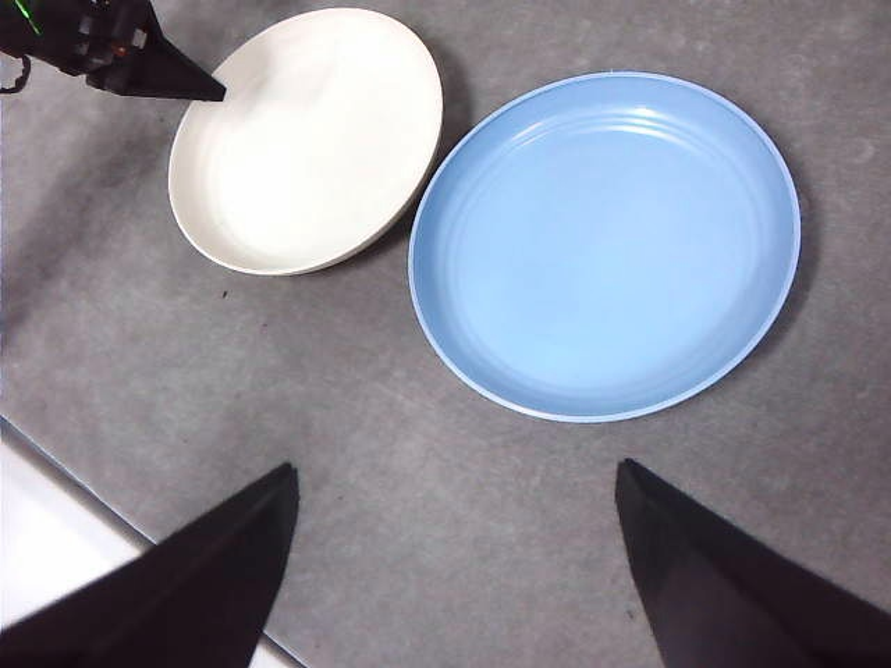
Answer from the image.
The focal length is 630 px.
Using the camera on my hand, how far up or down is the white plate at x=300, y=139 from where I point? up: 38 mm
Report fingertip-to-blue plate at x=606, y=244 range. 248 mm
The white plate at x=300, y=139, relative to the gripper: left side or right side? left
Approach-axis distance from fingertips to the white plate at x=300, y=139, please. 355 mm
